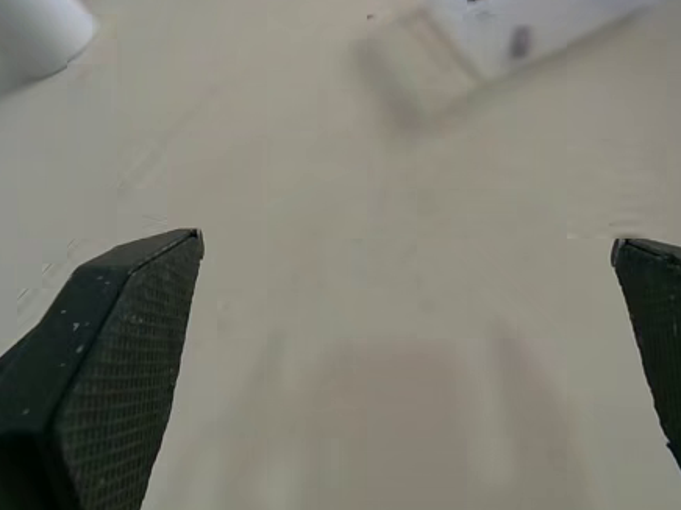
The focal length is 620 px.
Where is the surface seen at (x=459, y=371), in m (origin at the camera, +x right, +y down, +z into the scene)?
(0.039, 0.038, 0.201)

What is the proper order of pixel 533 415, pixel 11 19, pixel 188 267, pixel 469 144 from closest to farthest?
pixel 188 267
pixel 533 415
pixel 469 144
pixel 11 19

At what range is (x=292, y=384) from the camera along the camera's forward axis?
22.5 centimetres

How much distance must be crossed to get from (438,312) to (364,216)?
0.063 meters

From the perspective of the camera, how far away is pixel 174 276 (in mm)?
92

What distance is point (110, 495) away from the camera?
0.230 ft

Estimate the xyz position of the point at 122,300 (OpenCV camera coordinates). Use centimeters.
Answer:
(-2.5, 0.5, 7.3)

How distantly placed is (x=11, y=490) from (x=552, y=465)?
0.145 m

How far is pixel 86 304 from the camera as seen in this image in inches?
2.85

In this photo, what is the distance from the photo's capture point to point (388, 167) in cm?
27.7

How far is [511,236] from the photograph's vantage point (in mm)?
225

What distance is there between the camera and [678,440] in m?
0.082

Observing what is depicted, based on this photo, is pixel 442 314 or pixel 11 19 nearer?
pixel 442 314

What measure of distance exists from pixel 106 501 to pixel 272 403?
0.513 feet

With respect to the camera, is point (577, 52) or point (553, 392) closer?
point (553, 392)

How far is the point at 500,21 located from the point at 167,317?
25.5 cm

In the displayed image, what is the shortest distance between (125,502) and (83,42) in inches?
20.04

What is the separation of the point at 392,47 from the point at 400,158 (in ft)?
0.295

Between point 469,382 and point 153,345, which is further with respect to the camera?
point 469,382

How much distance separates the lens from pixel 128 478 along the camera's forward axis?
7.5 cm

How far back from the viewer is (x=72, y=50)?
49.7 cm

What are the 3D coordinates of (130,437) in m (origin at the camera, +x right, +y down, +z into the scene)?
(-0.025, 0.021, 0.075)

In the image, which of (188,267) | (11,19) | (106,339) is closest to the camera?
(106,339)
